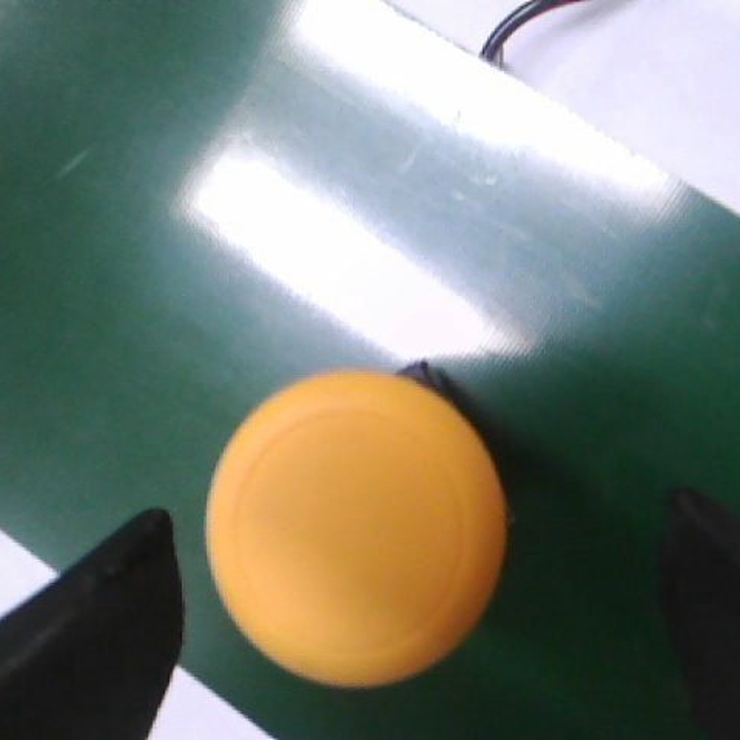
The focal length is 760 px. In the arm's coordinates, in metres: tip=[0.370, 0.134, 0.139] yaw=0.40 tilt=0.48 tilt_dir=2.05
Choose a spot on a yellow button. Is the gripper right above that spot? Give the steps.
Yellow button: pixel (358, 524)
Spot straight below the gripper: (431, 560)
Offset right in the picture: about -0.009 m
Offset up in the picture: about 0.007 m
Picture right, in the arm's axes = (cos(yaw), sin(yaw)) = (cos(0.40), sin(0.40)) = (0.921, 0.389)
Picture up, in the arm's axes = (-sin(yaw), cos(yaw)) = (-0.389, 0.921)
Move = offset right * picture right + offset up * picture up = -0.009 * (0.921, 0.389) + 0.007 * (-0.389, 0.921) = (-0.011, 0.003) m
Target = tip + move = (0.370, 0.134) + (-0.011, 0.003) = (0.359, 0.137) m
Distance to move = sqrt((-0.011)^2 + 0.003^2) = 0.011 m
Lined up (within 0.02 m)? 0.011 < 0.02, so yes
